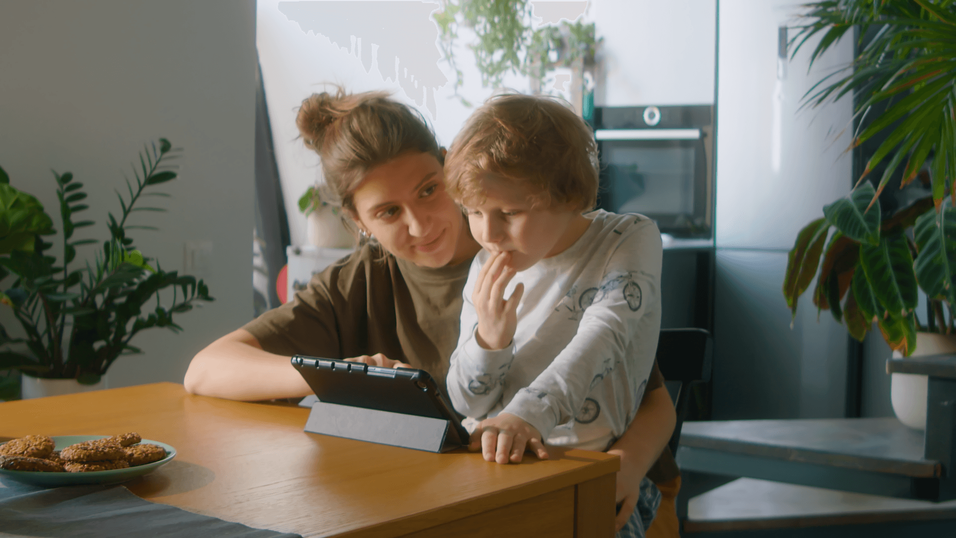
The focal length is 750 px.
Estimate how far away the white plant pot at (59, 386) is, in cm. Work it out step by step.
Edges: (21, 386), (106, 386)
Actual size ~ 21.7 cm
Size in pixels = 106 - 21 = 85 px
Depth = focal length * actual size / size in pixels = 750 * 21.7 / 85 = 191.5 cm
